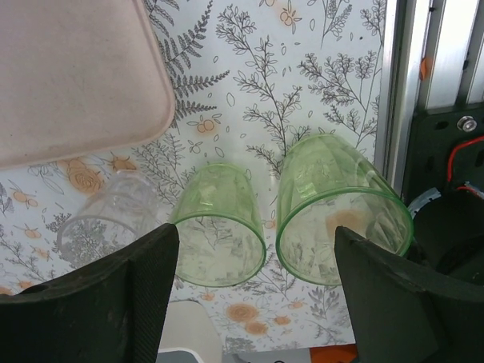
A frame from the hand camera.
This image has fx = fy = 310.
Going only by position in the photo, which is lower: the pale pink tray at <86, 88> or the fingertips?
The fingertips
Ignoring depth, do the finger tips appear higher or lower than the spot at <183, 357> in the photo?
Higher
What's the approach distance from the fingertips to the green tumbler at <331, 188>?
1.2 in
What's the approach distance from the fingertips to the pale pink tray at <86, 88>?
4.5 in
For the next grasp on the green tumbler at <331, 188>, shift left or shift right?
Right
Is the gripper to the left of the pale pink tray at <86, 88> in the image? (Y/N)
N
